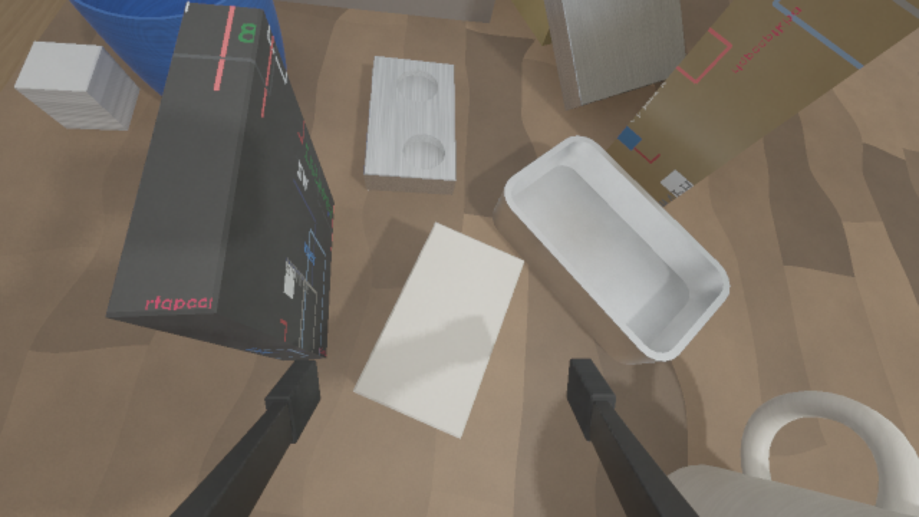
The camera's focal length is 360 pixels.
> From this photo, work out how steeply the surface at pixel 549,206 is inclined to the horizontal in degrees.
0 deg
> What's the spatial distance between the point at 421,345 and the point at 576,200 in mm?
133 mm
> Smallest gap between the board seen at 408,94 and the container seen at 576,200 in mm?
25 mm
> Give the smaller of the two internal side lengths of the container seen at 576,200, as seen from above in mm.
62 mm
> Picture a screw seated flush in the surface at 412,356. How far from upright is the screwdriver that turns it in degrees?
0 deg
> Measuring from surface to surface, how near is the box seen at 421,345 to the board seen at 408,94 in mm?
36 mm
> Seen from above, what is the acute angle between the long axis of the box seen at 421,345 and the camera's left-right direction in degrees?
68 deg
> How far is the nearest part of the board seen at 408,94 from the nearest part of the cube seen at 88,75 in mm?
127 mm
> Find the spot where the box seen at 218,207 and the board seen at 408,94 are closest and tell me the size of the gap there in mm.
19 mm
